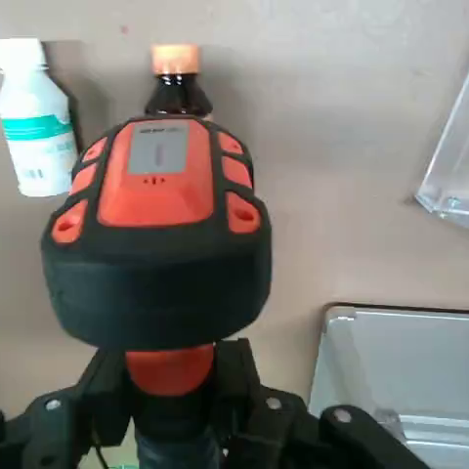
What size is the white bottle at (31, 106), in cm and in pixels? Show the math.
Physical size ≈ 9.8 cm
Endpoints: (20, 38), (47, 196)
Apparent size = √((47 - 20)² + (196 - 38)²) = 160 px
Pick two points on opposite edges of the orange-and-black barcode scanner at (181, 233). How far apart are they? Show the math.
Physical size ≈ 5.0 cm
Endpoints: (44, 233), (270, 233)
Apparent size = 270 - 44 = 226 px
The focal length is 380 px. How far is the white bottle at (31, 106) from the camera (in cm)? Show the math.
Distance = focal length × physical size / apparent size = 380 × 9.8 / 160 = 23.3 cm
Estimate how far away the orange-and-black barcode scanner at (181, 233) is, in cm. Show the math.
Distance = focal length × physical size / apparent size = 380 × 5.0 / 226 = 8.4 cm
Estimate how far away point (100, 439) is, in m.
0.113
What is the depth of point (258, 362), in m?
0.370
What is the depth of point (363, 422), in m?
0.092
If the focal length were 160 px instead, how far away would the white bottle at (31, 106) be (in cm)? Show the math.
Distance = focal length × physical size / apparent size = 160 × 9.8 / 160 = 9.8 cm
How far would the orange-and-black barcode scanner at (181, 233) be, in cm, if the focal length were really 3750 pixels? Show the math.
Distance = focal length × physical size / apparent size = 3750 × 5.0 / 226 = 83.0 cm
